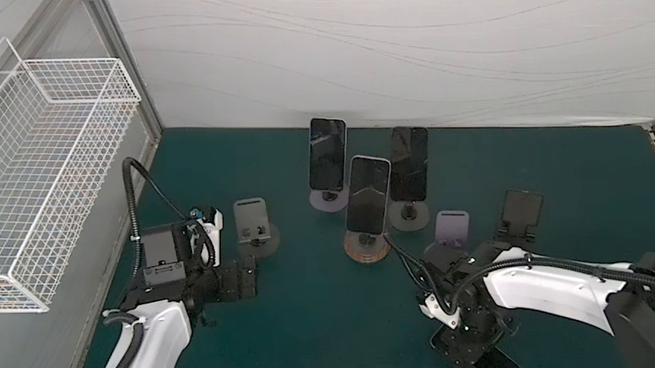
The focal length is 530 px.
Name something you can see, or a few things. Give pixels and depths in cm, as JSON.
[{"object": "grey phone stand", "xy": [257, 237], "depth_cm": 99.5}, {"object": "wooden base phone stand", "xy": [366, 248], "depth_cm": 103.7}, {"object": "grey round stand back", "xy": [406, 216], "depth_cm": 109.6}, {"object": "purple phone stand", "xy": [451, 225], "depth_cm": 95.6}, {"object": "pink-edged phone", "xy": [370, 179], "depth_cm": 94.4}, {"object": "back right dark phone", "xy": [409, 150], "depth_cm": 100.8}]
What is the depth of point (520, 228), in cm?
100.3
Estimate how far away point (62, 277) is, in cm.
63.3
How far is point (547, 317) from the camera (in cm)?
61.8
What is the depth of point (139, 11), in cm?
103.7
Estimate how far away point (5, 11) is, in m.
0.791
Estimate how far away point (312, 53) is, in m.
1.107
